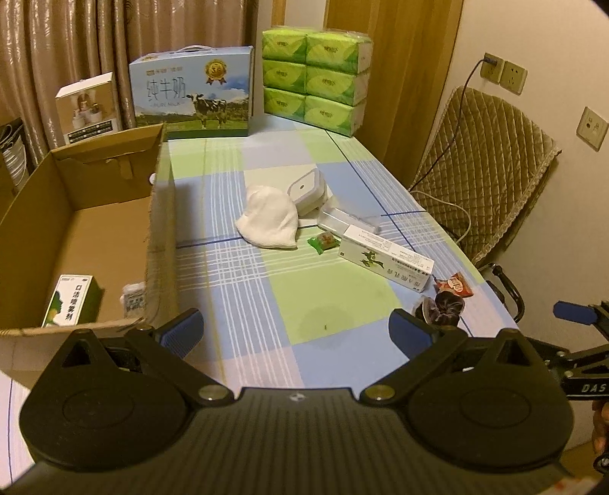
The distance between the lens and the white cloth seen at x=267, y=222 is 38.5 centimetres.
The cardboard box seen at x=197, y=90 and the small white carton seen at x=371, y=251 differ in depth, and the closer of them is the small white carton.
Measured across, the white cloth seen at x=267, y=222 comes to 7.7 centimetres.
